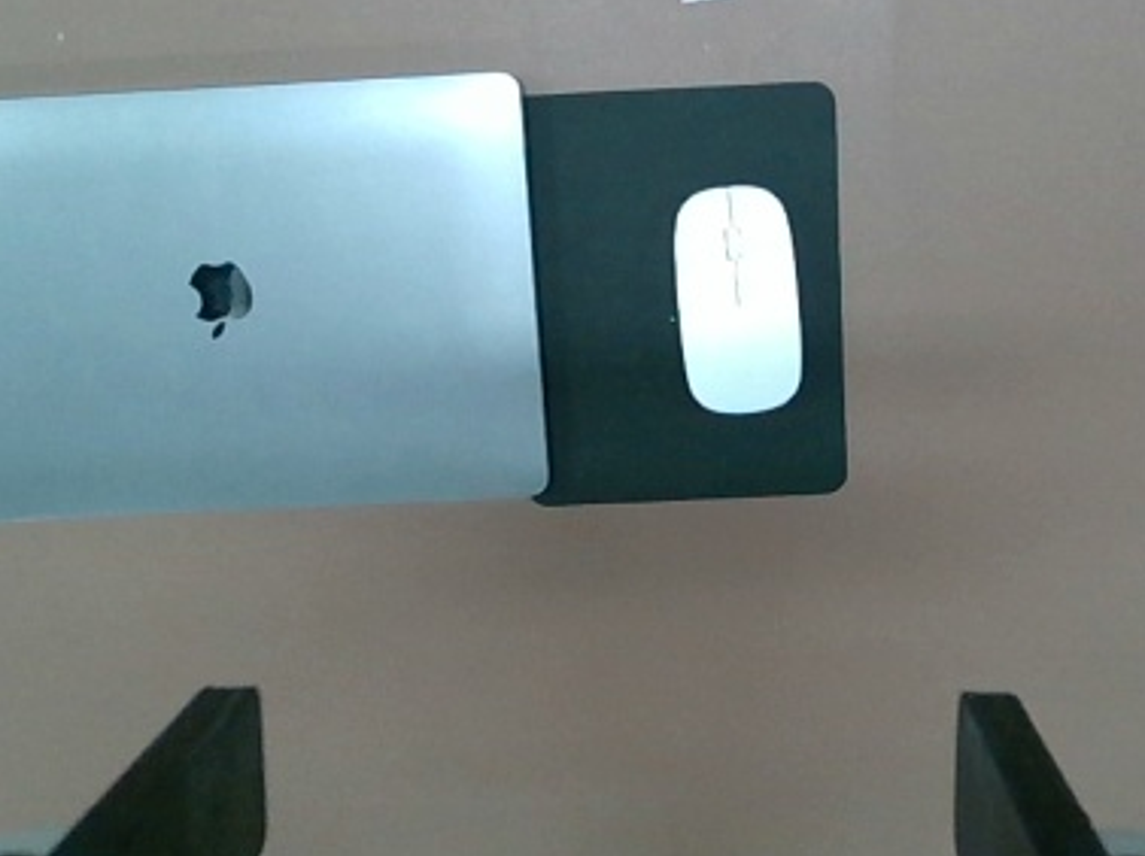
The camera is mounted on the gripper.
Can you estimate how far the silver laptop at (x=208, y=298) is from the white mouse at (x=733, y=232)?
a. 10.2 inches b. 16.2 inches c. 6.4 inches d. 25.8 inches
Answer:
a
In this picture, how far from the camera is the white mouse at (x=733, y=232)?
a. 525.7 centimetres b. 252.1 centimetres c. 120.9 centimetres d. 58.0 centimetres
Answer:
d
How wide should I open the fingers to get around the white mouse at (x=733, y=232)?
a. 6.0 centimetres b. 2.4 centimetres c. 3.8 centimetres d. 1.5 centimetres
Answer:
a
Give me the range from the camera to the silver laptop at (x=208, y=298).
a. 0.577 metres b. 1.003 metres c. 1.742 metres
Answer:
a
